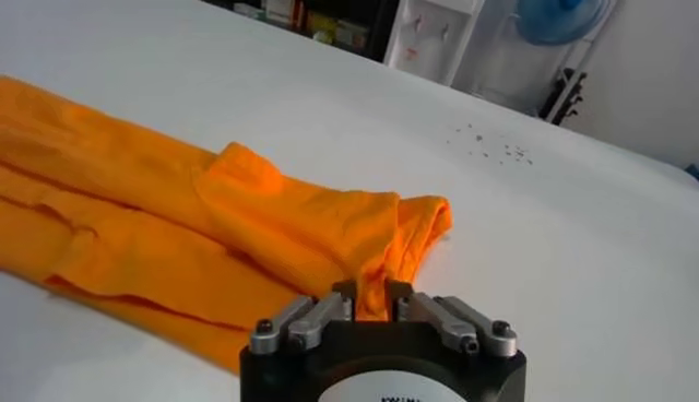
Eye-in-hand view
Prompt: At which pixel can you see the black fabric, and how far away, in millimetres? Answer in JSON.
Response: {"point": null, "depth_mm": null}

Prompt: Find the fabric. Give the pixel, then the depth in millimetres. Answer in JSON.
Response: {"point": [218, 236], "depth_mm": 252}

